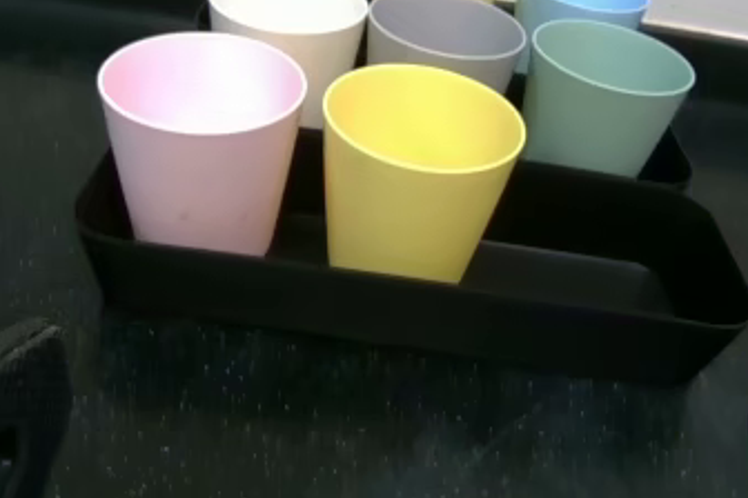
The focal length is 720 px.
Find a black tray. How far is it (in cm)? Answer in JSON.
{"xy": [608, 265], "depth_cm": 34.7}
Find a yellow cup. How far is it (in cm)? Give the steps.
Pixel: (426, 136)
Opposite edges: (404, 274), (430, 66)
Size in the image = √((430 − 404)² + (274 − 66)²) = 210 px
Real size ≈ 8.3 cm
Distance = focal length × real size / size in the image = 720 × 8.3 / 210 = 28.5 cm
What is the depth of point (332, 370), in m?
0.28
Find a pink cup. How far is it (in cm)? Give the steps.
Pixel: (203, 90)
Opposite edges: (182, 246), (208, 34)
Size in the image = √((208 − 182)² + (246 − 34)²) = 214 px
Real size ≈ 8.8 cm
Distance = focal length × real size / size in the image = 720 × 8.8 / 214 = 29.6 cm
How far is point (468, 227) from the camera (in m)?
0.27
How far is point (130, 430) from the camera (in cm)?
24.3
